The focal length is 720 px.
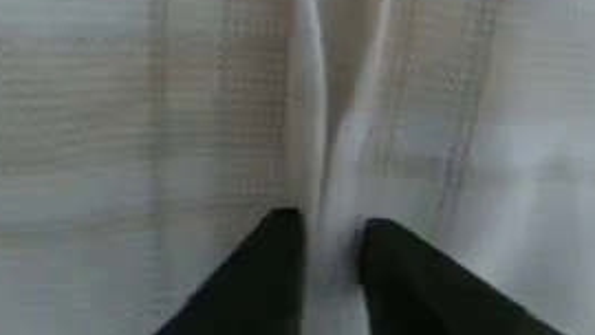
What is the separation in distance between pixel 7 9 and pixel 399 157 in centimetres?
6.5

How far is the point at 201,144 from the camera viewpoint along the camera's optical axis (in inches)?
4.29

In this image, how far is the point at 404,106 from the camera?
0.385ft

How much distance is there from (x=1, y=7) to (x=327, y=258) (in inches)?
2.49

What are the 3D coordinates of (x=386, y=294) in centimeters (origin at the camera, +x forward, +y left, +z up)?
(9.3, -1.1, -1.6)

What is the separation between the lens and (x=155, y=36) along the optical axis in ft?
0.340

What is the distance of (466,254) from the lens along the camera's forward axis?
0.419ft

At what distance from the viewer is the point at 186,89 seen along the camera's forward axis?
107 mm

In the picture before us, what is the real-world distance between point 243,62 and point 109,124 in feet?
0.073

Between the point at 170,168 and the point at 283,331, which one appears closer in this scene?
the point at 283,331

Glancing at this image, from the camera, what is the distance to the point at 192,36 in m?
0.105

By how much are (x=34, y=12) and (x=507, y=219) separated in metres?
0.086

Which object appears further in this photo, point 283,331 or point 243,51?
point 243,51

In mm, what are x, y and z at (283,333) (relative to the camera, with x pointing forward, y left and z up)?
(72, 2, -17)

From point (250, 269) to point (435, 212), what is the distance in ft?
0.165

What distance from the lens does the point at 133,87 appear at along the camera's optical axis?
0.344 ft

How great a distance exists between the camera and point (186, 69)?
0.106 meters

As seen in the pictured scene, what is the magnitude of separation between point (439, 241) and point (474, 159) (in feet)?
0.050

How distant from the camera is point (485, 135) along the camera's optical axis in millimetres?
123

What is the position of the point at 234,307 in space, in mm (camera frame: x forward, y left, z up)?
(74, 7, -14)

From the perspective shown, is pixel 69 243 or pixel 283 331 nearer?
pixel 283 331
